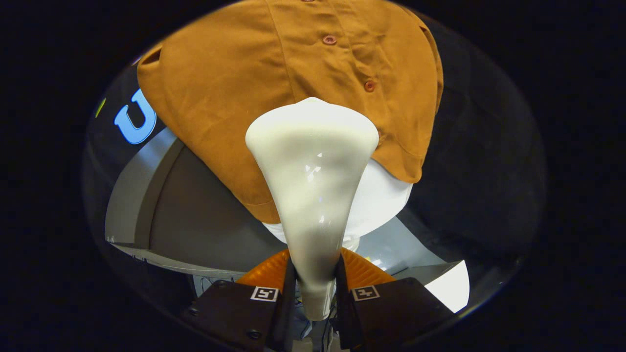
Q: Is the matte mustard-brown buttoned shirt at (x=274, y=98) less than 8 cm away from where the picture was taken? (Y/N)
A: N
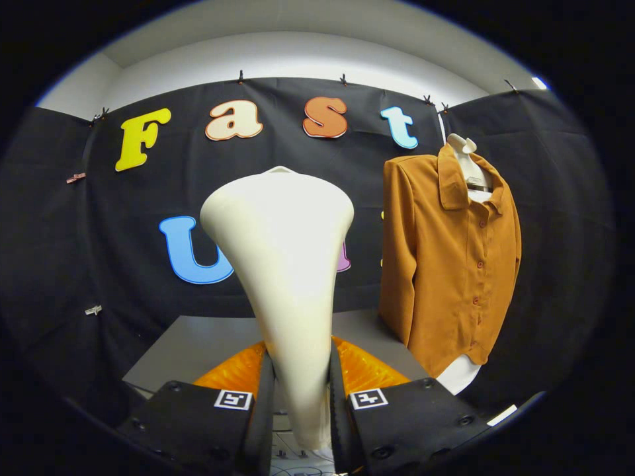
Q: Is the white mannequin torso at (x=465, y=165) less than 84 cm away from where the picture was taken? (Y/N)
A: Y
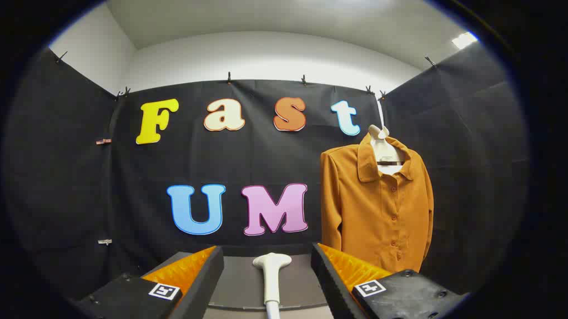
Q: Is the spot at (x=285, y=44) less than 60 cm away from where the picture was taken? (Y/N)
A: N
